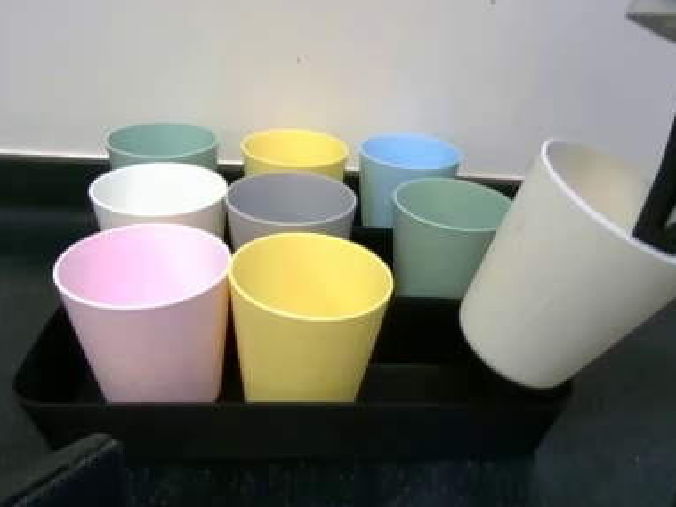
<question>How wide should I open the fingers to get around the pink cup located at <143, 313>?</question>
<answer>0.067 meters</answer>
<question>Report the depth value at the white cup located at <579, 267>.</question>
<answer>0.211 meters</answer>
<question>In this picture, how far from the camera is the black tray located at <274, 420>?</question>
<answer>0.269 meters</answer>
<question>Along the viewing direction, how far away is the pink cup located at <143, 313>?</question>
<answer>0.235 meters</answer>
